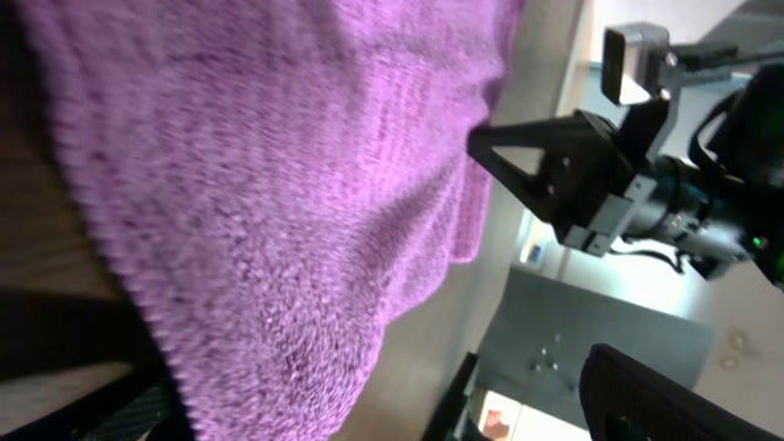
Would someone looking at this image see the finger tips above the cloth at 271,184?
no
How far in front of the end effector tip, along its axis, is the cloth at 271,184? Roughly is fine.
~0.04 meters
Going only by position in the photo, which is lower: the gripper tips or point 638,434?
point 638,434
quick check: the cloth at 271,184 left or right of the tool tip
left
